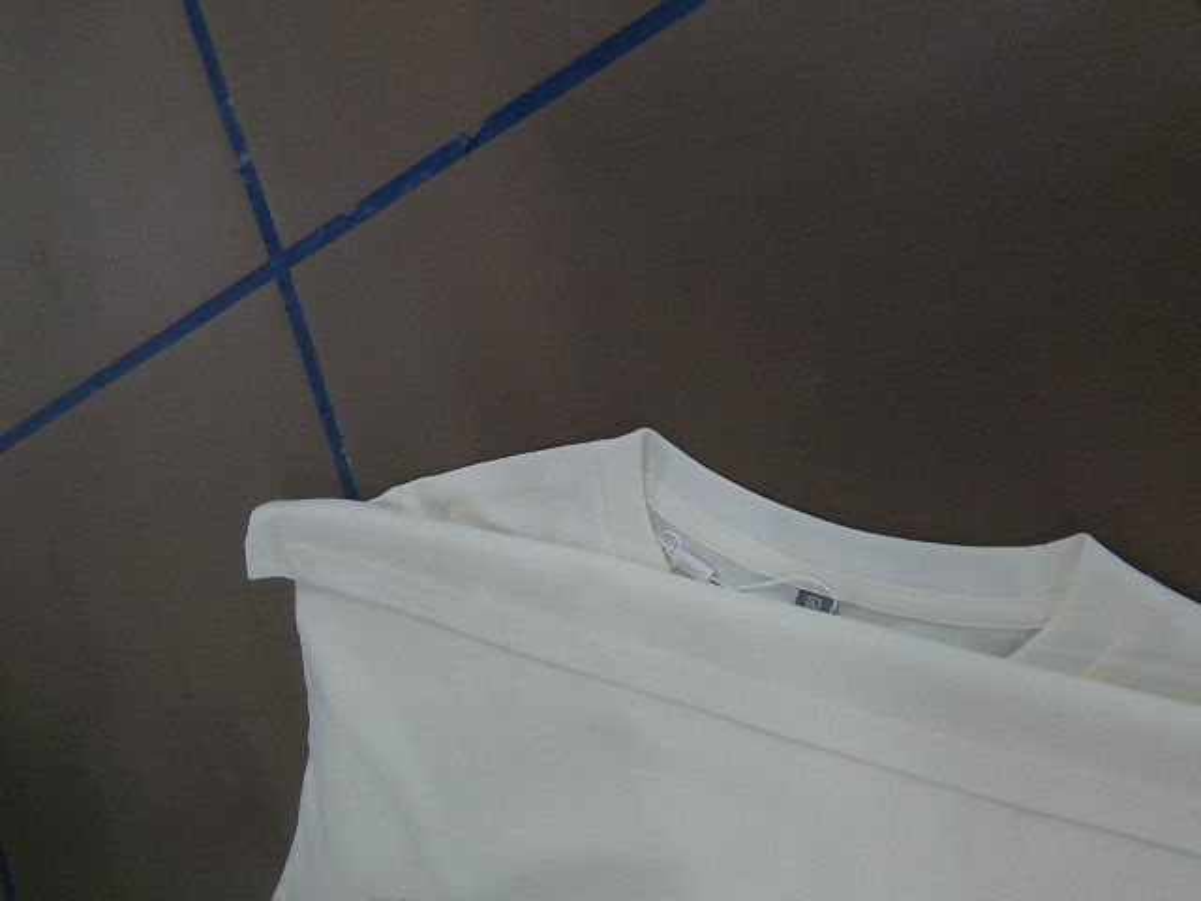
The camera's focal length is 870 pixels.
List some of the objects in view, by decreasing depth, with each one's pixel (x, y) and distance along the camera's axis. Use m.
blue tape: [263, 274], 0.446 m
white t-shirt: [622, 669], 0.367 m

